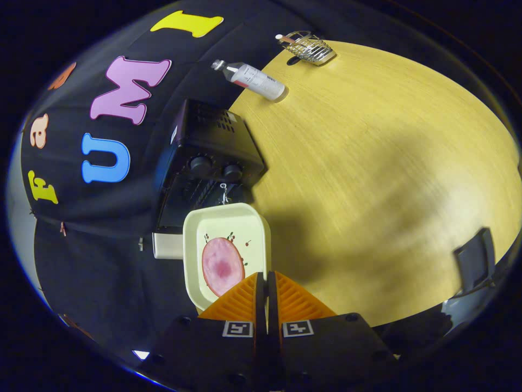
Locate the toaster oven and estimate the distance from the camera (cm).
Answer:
(208,158), 28.6 cm

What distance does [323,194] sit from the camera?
0.273 metres

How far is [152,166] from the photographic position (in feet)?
2.652

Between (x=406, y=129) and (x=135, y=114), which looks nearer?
(x=406, y=129)

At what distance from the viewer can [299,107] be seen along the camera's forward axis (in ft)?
1.047

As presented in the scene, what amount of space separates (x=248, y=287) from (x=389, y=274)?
0.193 m

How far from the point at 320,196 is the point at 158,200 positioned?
33.3cm

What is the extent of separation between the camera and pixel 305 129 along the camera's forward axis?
0.305 m

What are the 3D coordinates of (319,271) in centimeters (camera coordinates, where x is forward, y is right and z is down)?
(25.6, 9.6, 14.1)

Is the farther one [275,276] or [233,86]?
[233,86]

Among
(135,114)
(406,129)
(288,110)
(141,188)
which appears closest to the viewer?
(406,129)

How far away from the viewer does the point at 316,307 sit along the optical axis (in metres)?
0.084

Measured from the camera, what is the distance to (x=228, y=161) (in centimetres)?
30.8

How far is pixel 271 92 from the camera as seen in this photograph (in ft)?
1.138

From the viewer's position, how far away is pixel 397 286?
0.155 meters

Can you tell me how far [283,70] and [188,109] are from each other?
283 millimetres

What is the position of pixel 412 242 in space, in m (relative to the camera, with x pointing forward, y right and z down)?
(0.157, 0.193, 0.065)

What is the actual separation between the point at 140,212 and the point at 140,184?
28.0cm

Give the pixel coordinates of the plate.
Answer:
[227, 239]
